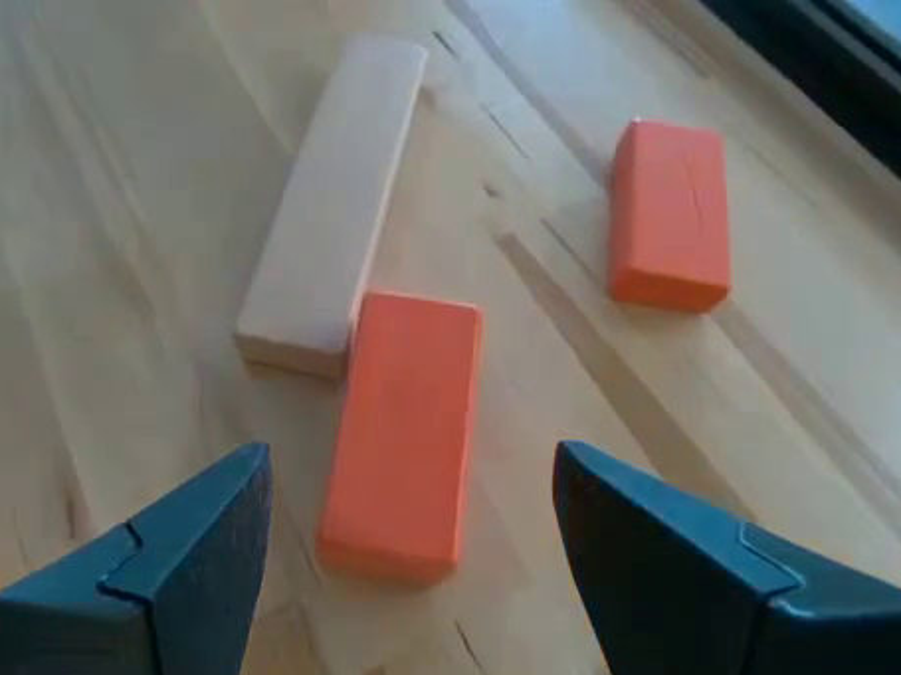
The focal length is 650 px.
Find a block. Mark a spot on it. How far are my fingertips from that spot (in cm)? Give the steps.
Where the fingertips would meet: at (421, 467), depth ≈ 10.9 cm
Block: at (296, 323), depth ≈ 16.9 cm
Forward = object depth − fingertip depth = 16.9 − 10.9 = 6.0 cm
Right of the fingertips ≈ -2.7 cm
Down from the fingertips ≈ -2.8 cm
Total distance = √(forward² + right² + down²) = √(6.0² + (-2.7)² + (-2.8)²) = 7.2 cm
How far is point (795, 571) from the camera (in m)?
0.064
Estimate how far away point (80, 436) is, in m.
0.167
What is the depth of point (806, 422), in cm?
17.8
